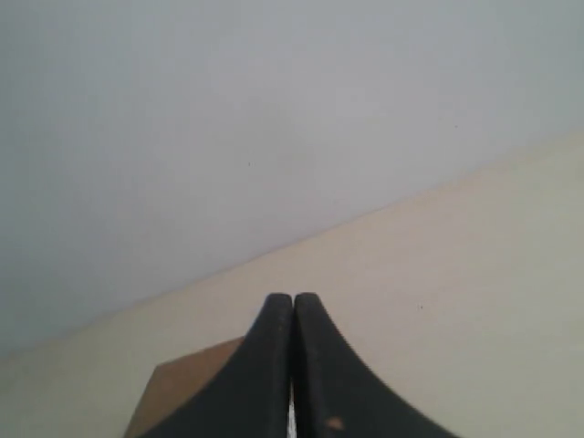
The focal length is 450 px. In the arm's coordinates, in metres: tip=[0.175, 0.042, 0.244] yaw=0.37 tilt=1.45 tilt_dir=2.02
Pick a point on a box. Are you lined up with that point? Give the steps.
Box: pixel (183, 384)
Spot straight below the gripper: below the picture
Offset right in the picture ≈ -0.205 m
Offset up in the picture ≈ 0.188 m
Picture right, in the arm's axes = (cos(yaw), sin(yaw)) = (cos(0.37), sin(0.37)) = (0.932, 0.362)
Picture up, in the arm's axes = (-sin(yaw), cos(yaw)) = (-0.362, 0.932)
Move = offset right × picture right + offset up × picture up = -0.205 × (0.932, 0.362) + 0.188 × (-0.362, 0.932) = (-0.259, 0.101) m
Target = tip + move = (0.175, 0.042) + (-0.259, 0.101) = (-0.084, 0.143) m
Distance to move = √((-0.259)² + 0.101²) = 0.278 m
Lined up (within 0.02 m)? 0.278 ≥ 0.02, so no
